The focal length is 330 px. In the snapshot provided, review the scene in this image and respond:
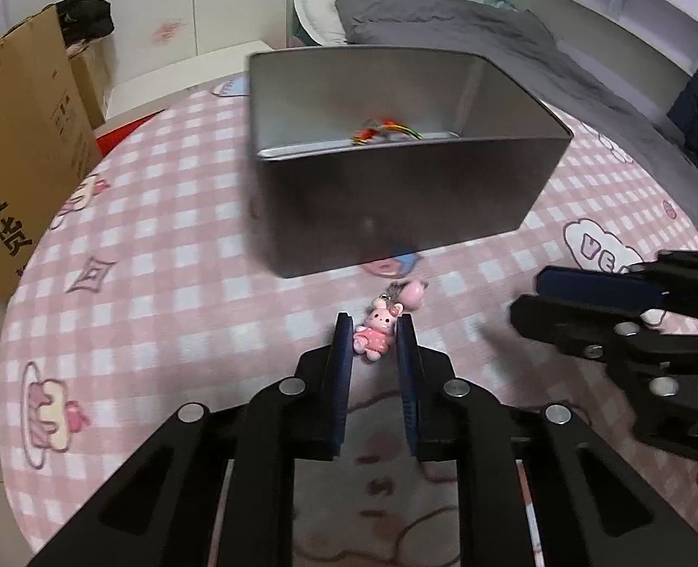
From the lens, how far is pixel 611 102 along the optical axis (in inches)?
29.04

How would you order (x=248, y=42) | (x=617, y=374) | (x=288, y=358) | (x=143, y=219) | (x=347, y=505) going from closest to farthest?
(x=617, y=374) → (x=347, y=505) → (x=288, y=358) → (x=143, y=219) → (x=248, y=42)

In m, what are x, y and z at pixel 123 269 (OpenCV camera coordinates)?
(-0.113, -0.003, 0.140)

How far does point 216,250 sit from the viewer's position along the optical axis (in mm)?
150

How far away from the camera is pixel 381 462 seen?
109mm

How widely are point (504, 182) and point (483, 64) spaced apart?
9.4 cm

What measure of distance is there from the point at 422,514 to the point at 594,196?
0.237 m

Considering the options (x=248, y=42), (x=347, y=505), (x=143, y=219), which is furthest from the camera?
(x=248, y=42)

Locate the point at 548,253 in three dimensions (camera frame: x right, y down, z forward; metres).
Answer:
(0.112, -0.014, 0.163)

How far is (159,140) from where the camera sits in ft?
0.627

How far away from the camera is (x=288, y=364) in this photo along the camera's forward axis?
12.7 cm

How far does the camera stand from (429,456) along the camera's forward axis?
71mm

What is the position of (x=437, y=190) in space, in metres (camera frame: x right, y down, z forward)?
(0.034, -0.036, 0.122)

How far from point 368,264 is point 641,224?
225 millimetres

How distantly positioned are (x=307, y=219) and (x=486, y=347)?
3.62 inches

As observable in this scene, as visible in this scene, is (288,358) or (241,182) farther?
(241,182)

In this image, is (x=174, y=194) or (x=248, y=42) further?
(x=248, y=42)

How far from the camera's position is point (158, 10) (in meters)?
0.710

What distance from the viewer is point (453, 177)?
11.7 cm

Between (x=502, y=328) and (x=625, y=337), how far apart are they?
67mm

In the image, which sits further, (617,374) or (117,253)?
(117,253)

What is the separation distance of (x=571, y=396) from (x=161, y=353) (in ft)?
0.590

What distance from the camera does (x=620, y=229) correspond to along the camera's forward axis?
179 millimetres
